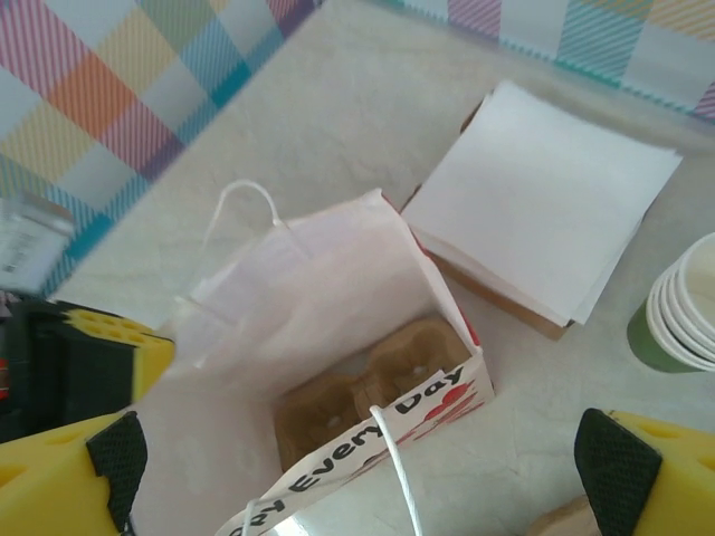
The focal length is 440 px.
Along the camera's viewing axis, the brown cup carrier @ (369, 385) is 44.7 cm out.
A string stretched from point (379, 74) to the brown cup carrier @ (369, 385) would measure 44.7 cm.
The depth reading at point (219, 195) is 63.3 cm.
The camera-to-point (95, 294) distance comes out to 63.0 cm.
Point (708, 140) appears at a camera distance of 48.5 cm.
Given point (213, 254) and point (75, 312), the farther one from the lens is point (213, 254).
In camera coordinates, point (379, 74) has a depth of 63.9 cm.
